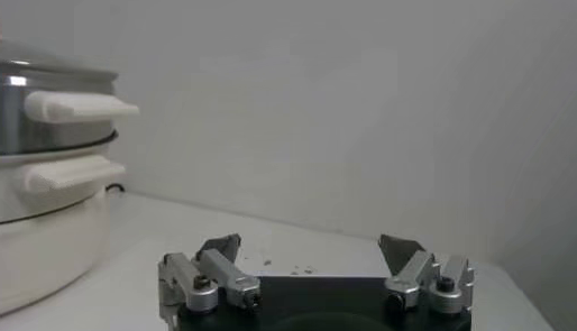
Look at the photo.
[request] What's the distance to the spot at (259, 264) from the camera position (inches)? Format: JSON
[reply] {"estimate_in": 19.1}
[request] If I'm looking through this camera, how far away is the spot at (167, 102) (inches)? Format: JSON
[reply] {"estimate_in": 25.6}
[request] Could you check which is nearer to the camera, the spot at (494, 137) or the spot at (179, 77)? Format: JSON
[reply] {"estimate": "spot at (494, 137)"}
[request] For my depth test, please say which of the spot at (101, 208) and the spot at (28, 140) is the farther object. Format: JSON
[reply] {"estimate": "spot at (101, 208)"}
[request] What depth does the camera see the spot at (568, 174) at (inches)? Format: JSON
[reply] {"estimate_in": 20.7}
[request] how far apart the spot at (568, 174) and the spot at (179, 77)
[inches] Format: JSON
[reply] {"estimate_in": 24.9}
